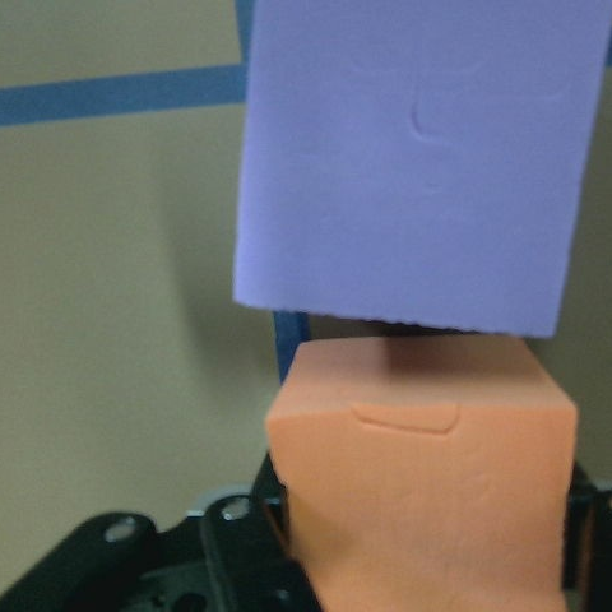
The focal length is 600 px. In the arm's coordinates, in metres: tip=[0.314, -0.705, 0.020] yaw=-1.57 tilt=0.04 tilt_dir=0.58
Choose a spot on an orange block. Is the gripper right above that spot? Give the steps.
Orange block: at (421, 473)
Spot straight below the gripper: (414, 448)
Gap right in the picture ≈ 0.000 m
Gap up in the picture ≈ 0.013 m (measured in the arm's xy plane; from this camera angle, the point appears below the landing spot)
Picture right, in the arm's axes = (cos(yaw), sin(yaw)) = (cos(-1.57), sin(-1.57)) = (0.001, -1.000)
Picture up, in the arm's axes = (-sin(yaw), cos(yaw)) = (1.000, 0.001)
Move = gap right × picture right + gap up × picture up = 0.000 × (0.001, -1.000) + 0.013 × (1.000, 0.001) = (0.013, 0.000) m
Goal = tip + move = (0.314, -0.705) + (0.013, 0.000) = (0.327, -0.705) m
Length of the move = √(0.013² + 0.000²) = 0.013 m
Lined up (within 0.02 m)? 0.013 < 0.02, so yes
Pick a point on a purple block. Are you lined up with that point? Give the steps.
Purple block: at (418, 160)
Spot straight below the gripper: (414, 448)
Gap right in the picture ≈ 0.000 m
Gap up in the picture ≈ 0.072 m
Picture right, in the arm's axes = (cos(yaw), sin(yaw)) = (cos(-1.57), sin(-1.57)) = (0.001, -1.000)
Picture up, in the arm's axes = (-sin(yaw), cos(yaw)) = (1.000, 0.001)
Move = gap right × picture right + gap up × picture up = 0.000 × (0.001, -1.000) + 0.072 × (1.000, 0.001) = (0.072, 0.000) m
Goal = tip + move = (0.314, -0.705) + (0.072, 0.000) = (0.386, -0.705) m
Length of the move = √(0.072² + 0.000²) = 0.072 m
Lined up (within 0.02 m)? 0.072 ≥ 0.02, so no
